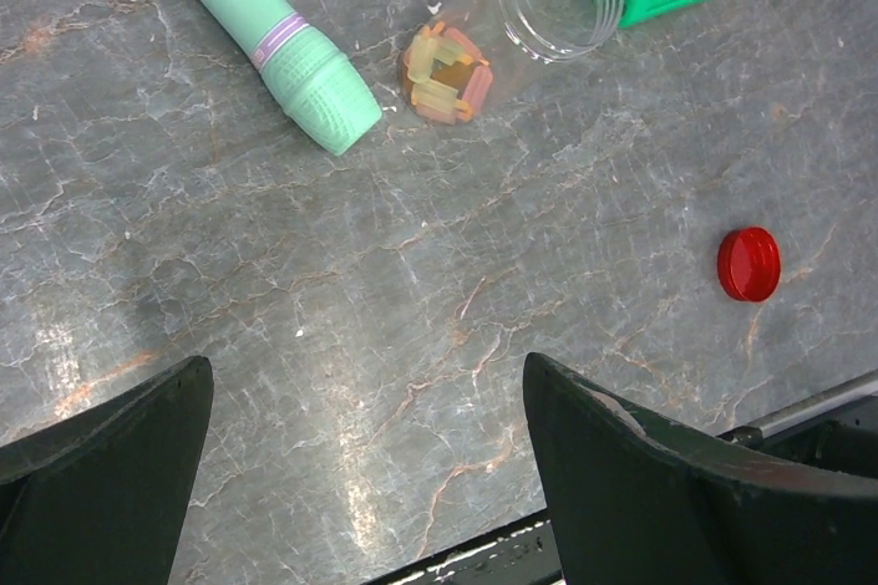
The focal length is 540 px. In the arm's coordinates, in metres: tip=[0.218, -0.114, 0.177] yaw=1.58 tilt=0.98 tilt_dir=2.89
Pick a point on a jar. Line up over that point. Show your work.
Jar: at (571, 28)
Where the gripper would land: (260, 346)
Error right in the image ≈ 0.122 m
Error up in the image ≈ 0.150 m
Image right, in the arm's axes = (cos(yaw), sin(yaw)) = (cos(1.58), sin(1.58)) = (-0.009, 1.000)
Image up, in the arm's axes = (-sin(yaw), cos(yaw)) = (-1.000, -0.009)
Move = error right * image right + error up * image up = 0.122 * (-0.009, 1.000) + 0.150 * (-1.000, -0.009) = (-0.151, 0.121) m
New position = tip + move = (0.218, -0.114) + (-0.151, 0.121) = (0.067, 0.007) m
Length of the move = sqrt((-0.151)^2 + 0.121^2) = 0.193 m
Already lined up (within 0.02 m)? 0.193 >= 0.02, so no
